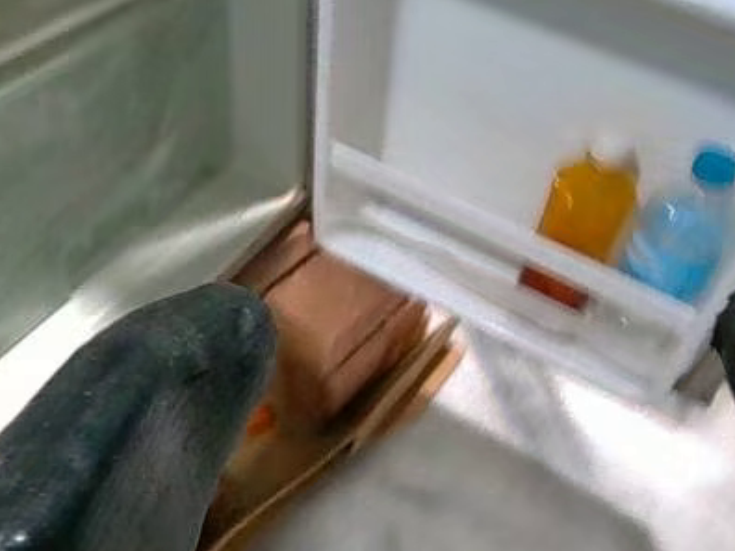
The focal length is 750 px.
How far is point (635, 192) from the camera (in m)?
0.488
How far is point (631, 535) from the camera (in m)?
0.884
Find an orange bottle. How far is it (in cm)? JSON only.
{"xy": [593, 203], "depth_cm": 48.8}
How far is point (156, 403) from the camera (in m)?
0.072
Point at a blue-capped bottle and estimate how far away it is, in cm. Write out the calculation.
Pixel: (678, 243)
Opposite edges: (655, 286), (725, 146)
Size in pixels = sqrt((725 - 655)^2 + (286 - 146)^2) = 157 px
True size ≈ 10.1 cm
Distance from the camera = focal length * true size / size in pixels = 750 * 10.1 / 157 = 48.2 cm
